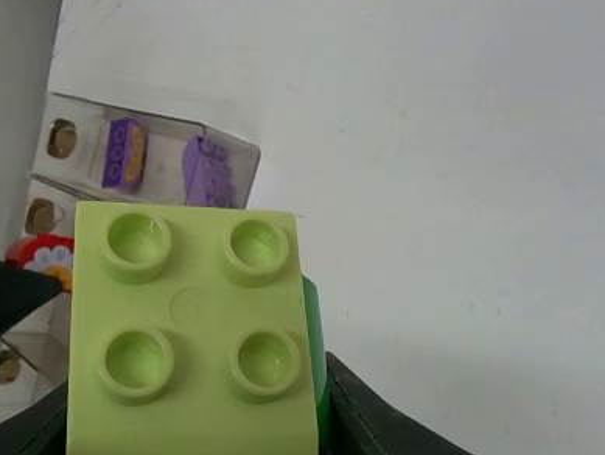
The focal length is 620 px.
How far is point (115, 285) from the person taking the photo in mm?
102

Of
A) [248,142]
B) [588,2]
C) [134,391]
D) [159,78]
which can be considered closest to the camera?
[134,391]

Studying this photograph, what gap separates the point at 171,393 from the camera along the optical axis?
0.096 metres

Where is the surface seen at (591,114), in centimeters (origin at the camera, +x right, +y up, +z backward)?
(14.6, 5.6, -33.4)

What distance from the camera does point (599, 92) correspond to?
334mm

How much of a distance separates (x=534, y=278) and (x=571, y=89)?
3.93 inches

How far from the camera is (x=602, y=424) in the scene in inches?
11.94

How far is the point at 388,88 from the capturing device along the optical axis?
41.1 centimetres

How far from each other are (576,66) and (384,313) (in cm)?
16.9

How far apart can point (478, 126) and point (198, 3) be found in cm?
29.1

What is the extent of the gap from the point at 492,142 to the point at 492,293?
8.5 cm

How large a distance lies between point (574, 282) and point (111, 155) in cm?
39.3

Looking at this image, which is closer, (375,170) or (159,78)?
(375,170)

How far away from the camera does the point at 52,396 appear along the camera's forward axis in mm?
106

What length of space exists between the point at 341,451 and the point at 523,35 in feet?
1.058

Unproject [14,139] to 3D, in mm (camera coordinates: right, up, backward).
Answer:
(-369, 113, -766)

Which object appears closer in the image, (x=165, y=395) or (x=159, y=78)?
(x=165, y=395)

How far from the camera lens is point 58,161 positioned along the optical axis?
23.21 inches

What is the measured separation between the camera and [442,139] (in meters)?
0.382

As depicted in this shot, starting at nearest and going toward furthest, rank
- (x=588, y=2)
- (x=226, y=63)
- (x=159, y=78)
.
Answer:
(x=588, y=2), (x=226, y=63), (x=159, y=78)

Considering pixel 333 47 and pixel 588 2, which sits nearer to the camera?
pixel 588 2

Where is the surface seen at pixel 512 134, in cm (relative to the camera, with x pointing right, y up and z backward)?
(11.4, 5.0, -35.7)

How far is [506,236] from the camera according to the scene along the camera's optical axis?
13.70 inches
